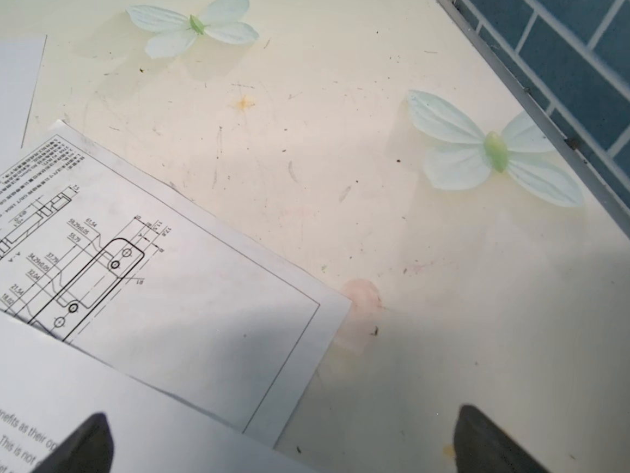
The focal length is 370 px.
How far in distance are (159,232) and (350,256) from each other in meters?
0.100

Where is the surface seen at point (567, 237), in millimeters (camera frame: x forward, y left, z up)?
(208, -130, 0)

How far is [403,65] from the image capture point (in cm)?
27.9

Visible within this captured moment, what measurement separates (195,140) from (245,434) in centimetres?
15.7

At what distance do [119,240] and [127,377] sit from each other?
6.6 centimetres

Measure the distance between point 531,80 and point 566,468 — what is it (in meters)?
0.308

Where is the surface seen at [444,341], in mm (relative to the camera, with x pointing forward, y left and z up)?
(171, -55, -43)

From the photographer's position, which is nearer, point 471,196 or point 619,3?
point 471,196

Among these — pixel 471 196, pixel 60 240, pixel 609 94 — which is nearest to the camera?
pixel 60 240

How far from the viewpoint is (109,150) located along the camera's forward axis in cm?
21.1

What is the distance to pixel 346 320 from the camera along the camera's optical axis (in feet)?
0.563

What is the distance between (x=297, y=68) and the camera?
267 mm

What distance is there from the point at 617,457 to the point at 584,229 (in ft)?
0.340

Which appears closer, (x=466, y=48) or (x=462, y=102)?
(x=462, y=102)

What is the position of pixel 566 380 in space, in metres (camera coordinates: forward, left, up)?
(0.169, -0.104, -0.056)

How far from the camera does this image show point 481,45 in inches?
12.06

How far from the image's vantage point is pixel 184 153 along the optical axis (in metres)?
0.214

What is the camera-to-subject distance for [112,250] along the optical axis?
177mm

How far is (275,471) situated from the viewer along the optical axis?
0.454 feet

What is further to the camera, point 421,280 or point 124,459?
point 421,280

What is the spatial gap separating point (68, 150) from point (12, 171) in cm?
3.3

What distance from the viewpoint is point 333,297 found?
0.578ft

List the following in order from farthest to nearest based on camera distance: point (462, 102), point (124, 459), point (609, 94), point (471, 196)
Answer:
point (609, 94)
point (462, 102)
point (471, 196)
point (124, 459)
